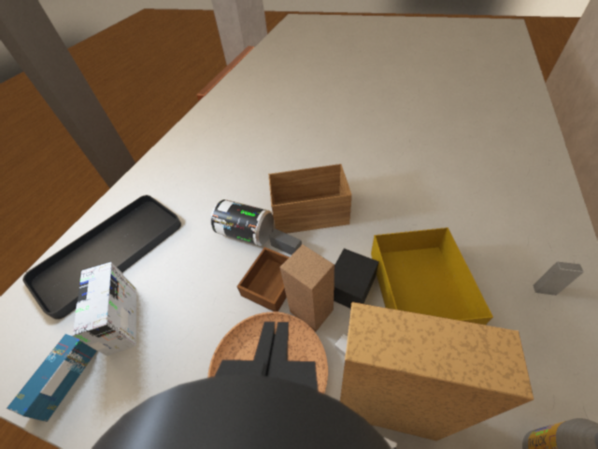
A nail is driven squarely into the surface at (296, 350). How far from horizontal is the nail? 89 deg
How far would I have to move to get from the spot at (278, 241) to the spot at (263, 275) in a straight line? 7.1 cm
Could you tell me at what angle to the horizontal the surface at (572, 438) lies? 58 deg
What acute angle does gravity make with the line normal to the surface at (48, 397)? 90 deg
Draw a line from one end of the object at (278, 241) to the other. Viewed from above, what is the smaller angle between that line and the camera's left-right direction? 31 deg
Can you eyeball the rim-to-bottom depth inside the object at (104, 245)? 1.9 cm
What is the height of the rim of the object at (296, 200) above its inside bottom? 8.6 cm
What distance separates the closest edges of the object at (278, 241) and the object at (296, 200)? 1.0 cm
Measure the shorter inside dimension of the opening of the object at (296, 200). 9.2 cm
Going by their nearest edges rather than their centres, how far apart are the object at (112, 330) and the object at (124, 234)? 3.1 cm
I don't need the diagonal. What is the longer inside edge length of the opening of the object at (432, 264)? 16.7 cm
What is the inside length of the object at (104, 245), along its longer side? 28.2 cm
